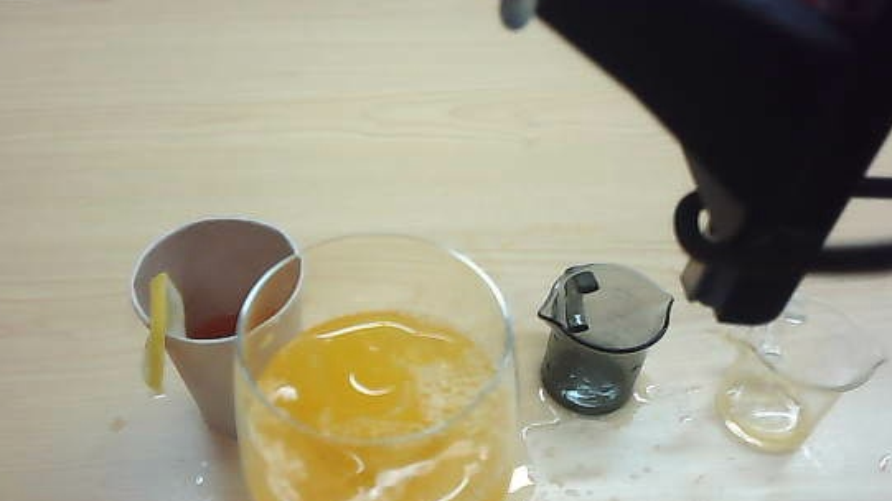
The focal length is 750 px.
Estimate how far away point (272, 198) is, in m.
0.499
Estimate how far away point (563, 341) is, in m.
0.366
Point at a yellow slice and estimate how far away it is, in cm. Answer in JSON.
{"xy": [167, 307], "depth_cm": 30.1}
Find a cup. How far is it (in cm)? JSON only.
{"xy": [812, 356], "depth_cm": 42.6}
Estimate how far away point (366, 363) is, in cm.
20.7
